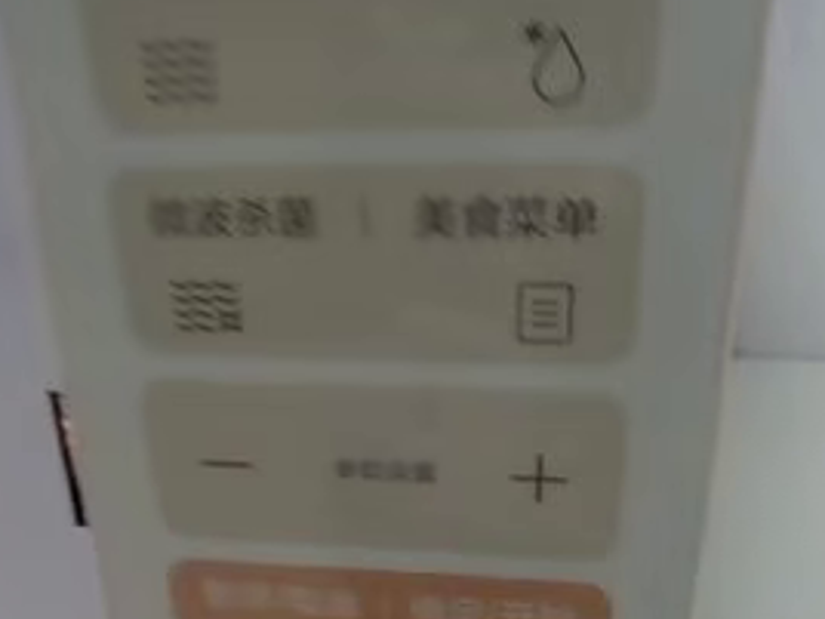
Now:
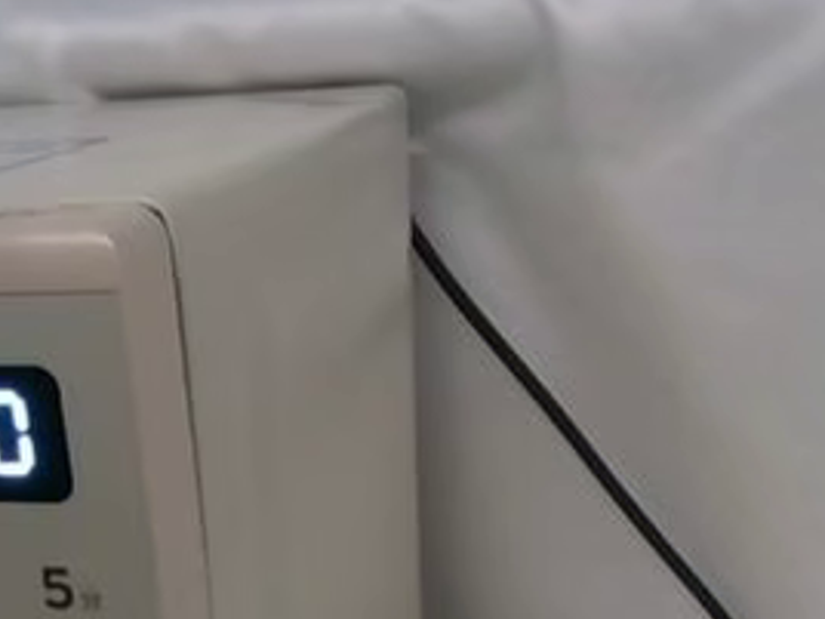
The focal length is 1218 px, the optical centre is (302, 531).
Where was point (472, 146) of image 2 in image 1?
out of view
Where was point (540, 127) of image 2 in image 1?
out of view
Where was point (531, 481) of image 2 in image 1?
[799, 63]
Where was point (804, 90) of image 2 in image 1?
out of view
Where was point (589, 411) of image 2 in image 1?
out of view
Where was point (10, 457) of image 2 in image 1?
out of view
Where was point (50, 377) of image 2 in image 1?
out of view
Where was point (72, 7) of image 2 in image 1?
out of view
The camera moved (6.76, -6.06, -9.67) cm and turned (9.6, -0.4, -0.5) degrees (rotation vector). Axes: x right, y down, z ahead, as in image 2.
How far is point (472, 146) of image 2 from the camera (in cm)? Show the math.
Same point in image 1: out of view, so can't triangulate
Depth ~ 43.5 cm
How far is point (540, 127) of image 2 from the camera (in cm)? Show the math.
Same point in image 1: out of view, so can't triangulate
Depth ~ 42.6 cm
